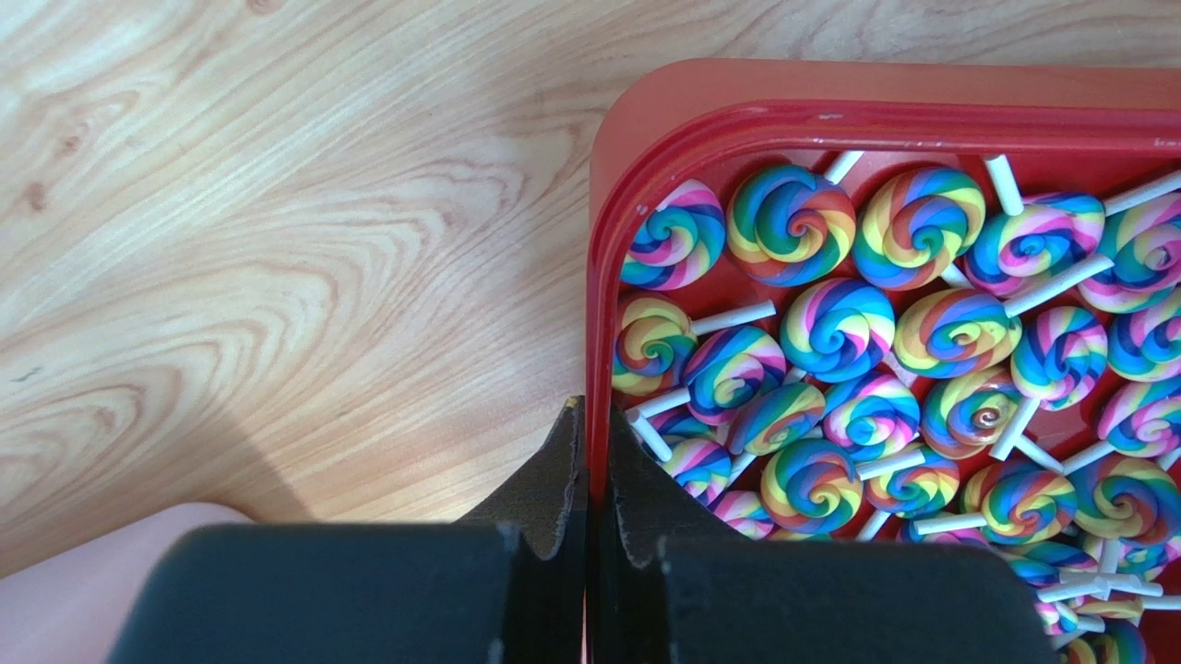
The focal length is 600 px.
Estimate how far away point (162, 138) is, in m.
0.174
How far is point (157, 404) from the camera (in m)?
0.211
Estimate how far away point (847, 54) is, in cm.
16.1
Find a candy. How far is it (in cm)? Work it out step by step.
Pixel: (881, 344)
Opposite edges: (810, 373), (868, 284)
Span in pixels = √((868 − 810)² + (373 − 284)²) = 106 px
Physical span ≈ 2.5 cm
Distance from the camera = focal length × physical span ÷ span in pixels = 600 × 2.5 ÷ 106 = 14.2 cm
